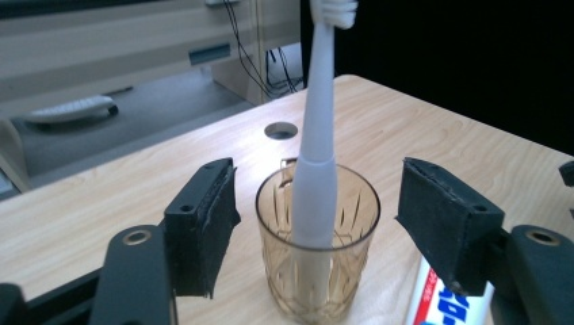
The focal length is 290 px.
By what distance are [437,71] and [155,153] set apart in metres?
0.998

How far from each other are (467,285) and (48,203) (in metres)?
0.393

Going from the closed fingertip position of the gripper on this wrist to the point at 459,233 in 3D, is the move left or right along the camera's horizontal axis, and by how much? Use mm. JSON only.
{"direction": "right", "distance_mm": 32}

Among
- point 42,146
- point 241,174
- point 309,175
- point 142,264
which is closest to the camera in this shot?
point 142,264

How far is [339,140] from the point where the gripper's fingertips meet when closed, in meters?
0.309

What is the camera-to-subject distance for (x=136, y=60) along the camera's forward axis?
1166 mm

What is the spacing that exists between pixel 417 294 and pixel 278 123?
0.302 meters

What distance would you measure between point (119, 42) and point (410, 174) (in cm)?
129.4

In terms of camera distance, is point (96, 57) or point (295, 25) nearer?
point (96, 57)

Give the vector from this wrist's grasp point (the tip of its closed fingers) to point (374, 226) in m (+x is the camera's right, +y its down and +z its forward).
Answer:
(0.039, 0.034, 0.054)

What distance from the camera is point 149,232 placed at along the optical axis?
6.8cm

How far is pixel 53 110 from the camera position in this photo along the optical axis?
4.598 ft

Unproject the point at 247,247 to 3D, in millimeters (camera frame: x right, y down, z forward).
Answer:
(-38, 79, 275)

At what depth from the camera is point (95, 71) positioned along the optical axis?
109.6 centimetres

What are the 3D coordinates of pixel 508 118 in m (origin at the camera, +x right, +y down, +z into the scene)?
(0.689, -0.138, 0.908)

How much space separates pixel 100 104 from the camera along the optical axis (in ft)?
4.942

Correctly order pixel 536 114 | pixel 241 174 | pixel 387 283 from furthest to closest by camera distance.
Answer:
pixel 536 114, pixel 241 174, pixel 387 283

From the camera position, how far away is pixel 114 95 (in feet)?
5.868

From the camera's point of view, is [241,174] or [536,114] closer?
[241,174]

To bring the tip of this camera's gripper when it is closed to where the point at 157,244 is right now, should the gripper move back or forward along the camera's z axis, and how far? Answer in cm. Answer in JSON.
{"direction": "back", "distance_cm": 4.8}

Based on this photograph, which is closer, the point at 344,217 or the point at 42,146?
the point at 344,217

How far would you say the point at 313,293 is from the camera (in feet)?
0.607

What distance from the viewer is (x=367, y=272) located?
0.828 feet

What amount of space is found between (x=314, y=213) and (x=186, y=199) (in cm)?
9.1

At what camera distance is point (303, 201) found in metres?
0.152

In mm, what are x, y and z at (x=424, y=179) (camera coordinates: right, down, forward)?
(41, 5, 87)

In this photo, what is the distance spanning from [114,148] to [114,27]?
54.8cm
